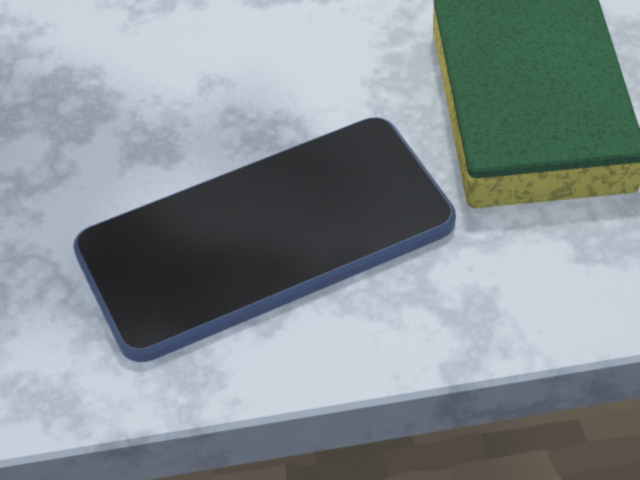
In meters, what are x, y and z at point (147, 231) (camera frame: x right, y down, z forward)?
(-0.070, -0.003, 0.557)

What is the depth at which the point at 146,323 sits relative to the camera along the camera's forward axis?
1.731 ft

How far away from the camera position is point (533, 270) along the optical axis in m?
0.544

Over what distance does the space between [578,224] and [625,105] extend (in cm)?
5.3

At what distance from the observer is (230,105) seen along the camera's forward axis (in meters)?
0.611

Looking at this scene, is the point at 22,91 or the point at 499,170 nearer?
the point at 499,170

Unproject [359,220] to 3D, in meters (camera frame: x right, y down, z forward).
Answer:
(0.016, -0.008, 0.554)

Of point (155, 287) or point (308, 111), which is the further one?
point (308, 111)

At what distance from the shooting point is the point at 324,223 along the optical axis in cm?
55.4

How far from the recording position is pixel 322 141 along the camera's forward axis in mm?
583

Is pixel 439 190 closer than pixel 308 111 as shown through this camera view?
Yes

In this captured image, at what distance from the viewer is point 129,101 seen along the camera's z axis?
61.6cm

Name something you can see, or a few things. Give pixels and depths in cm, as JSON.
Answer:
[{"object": "phone", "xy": [260, 237], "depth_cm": 55.2}]

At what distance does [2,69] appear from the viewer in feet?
2.080

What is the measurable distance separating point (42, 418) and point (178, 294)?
0.070 meters

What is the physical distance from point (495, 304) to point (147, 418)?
5.57 inches

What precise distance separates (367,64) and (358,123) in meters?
0.046

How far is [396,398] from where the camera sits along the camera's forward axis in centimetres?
51.1
